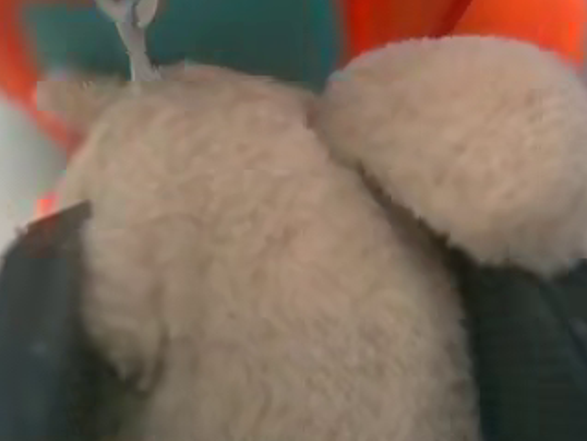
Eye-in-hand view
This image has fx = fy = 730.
Point to the beige plush toy.
288,345
